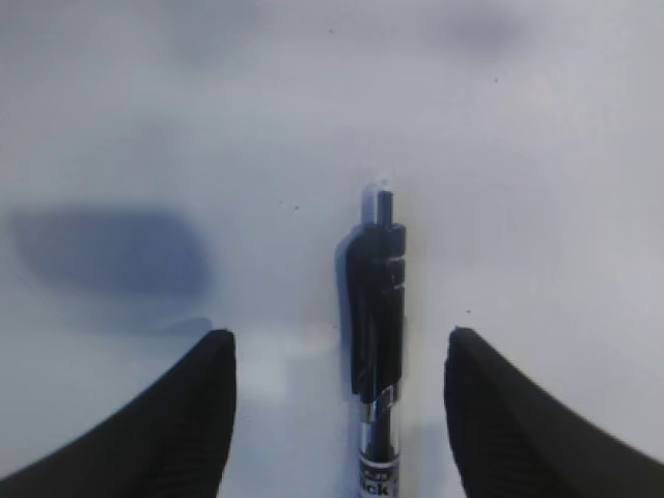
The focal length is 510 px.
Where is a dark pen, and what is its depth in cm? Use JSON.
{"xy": [375, 256], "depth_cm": 13.1}
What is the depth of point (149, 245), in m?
0.133
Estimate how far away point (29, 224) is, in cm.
13.0
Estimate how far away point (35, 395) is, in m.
0.139
